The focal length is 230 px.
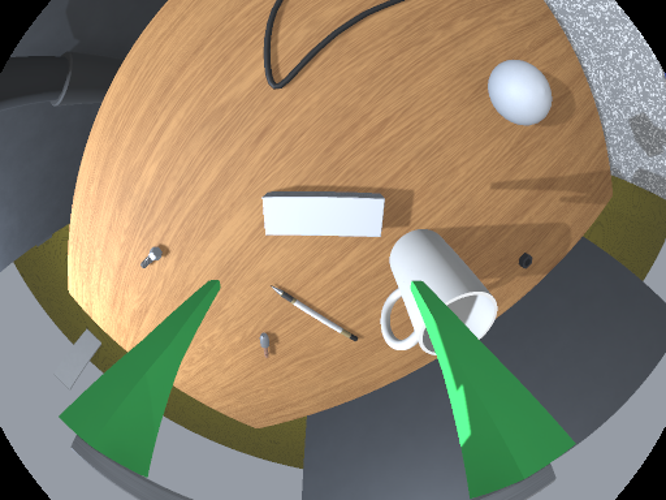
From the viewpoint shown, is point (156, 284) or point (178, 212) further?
point (156, 284)

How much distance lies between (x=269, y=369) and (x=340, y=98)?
396mm

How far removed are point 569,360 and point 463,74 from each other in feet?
1.750

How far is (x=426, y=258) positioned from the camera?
190mm

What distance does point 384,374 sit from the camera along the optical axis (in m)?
0.360

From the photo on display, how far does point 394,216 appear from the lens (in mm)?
232

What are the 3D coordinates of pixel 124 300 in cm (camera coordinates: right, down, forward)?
(-37.3, 9.0, 29.5)

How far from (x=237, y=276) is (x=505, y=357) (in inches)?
22.10

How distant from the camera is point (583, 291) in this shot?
0.308 metres

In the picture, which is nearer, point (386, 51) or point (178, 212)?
point (386, 51)

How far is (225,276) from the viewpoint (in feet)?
0.871

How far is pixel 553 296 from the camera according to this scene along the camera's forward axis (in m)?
0.374

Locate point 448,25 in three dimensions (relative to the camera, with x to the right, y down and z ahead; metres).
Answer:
(0.114, -0.222, 0.135)

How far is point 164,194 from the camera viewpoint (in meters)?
0.216

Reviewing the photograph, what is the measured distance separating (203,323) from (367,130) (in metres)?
0.336

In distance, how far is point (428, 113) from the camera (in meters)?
0.183

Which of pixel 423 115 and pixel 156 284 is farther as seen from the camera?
pixel 156 284
